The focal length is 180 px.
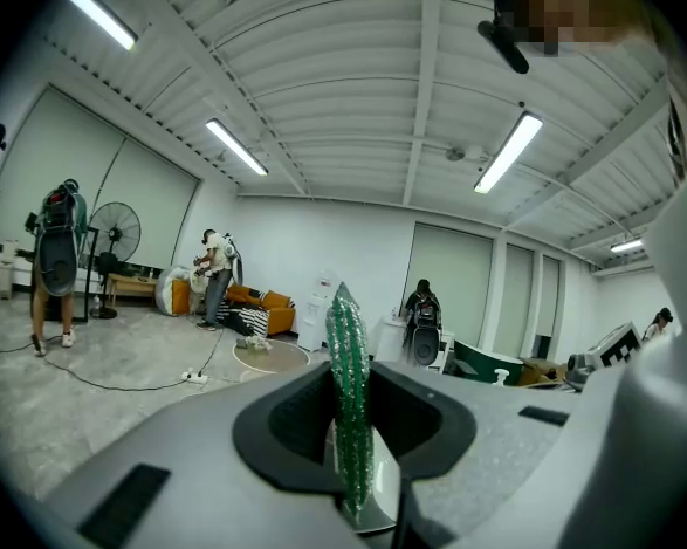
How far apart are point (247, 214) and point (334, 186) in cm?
211.7

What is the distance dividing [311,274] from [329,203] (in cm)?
144.6

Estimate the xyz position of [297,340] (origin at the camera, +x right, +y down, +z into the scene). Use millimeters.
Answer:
(-740, 1056, 2702)

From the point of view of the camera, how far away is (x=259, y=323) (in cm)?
252.1

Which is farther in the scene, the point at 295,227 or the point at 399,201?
the point at 295,227

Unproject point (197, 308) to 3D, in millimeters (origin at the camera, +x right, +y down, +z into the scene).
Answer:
(-2623, 595, 2625)

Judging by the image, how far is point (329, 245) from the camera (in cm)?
321.0

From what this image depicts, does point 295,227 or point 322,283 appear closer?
point 322,283

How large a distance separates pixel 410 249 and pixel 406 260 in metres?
0.202

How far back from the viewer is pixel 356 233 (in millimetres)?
3146

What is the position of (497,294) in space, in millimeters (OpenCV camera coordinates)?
(2720, 342, 2491)

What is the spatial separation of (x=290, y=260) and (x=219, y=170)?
255.0cm

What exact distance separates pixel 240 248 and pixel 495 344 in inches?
214.35

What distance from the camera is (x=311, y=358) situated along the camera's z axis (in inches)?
92.54

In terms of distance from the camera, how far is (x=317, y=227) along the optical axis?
3308 mm

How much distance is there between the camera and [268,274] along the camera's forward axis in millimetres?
3364

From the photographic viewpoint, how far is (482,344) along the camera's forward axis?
8.001 feet

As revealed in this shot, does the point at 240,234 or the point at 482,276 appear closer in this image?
the point at 482,276

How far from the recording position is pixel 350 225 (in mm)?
3189

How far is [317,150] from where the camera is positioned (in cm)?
223.6

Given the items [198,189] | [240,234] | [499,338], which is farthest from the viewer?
[240,234]

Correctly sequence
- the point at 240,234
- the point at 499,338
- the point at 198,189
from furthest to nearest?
the point at 240,234 → the point at 198,189 → the point at 499,338

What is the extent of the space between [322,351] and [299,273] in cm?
146.4
